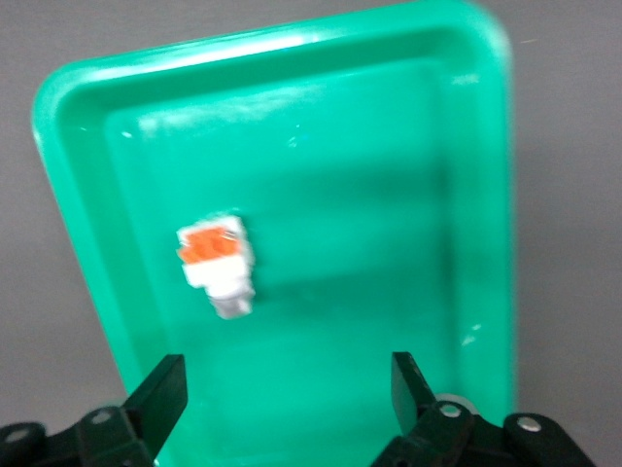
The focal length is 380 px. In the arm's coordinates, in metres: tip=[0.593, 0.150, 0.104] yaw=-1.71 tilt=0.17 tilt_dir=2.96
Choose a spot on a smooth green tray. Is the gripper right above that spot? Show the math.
Smooth green tray: pixel (351, 133)
Spot straight below the gripper: (300, 287)
Error right in the picture ~ 0.036 m
Error up in the picture ~ 0.104 m
Picture right, in the arm's axes = (cos(yaw), sin(yaw)) = (cos(-1.71), sin(-1.71)) = (-0.139, -0.990)
Picture up, in the arm's axes = (-sin(yaw), cos(yaw)) = (0.990, -0.139)
Move = error right * picture right + error up * picture up = 0.036 * (-0.139, -0.990) + 0.104 * (0.990, -0.139) = (0.098, -0.050) m
Target = tip + move = (0.593, 0.150) + (0.098, -0.050) = (0.691, 0.100) m
Length of the move = sqrt(0.098**2 + (-0.050)**2) = 0.110 m
Lined up (within 0.02 m)? 0.110 >= 0.02, so no
